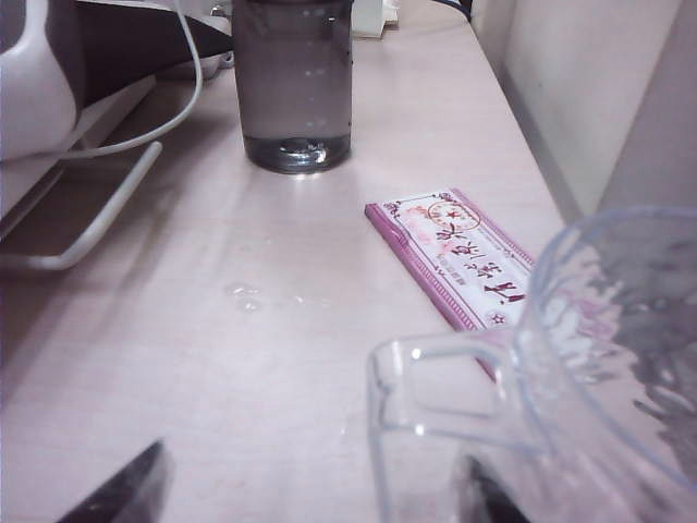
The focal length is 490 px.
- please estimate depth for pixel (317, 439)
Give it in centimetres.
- 17.4 centimetres
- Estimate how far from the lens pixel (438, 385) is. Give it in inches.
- 7.6 inches
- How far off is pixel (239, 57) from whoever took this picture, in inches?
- 11.2 inches
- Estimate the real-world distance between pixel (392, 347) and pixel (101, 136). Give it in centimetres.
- 24.5 centimetres
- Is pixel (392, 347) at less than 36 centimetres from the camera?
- yes
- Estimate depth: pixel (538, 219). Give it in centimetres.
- 28.1 centimetres
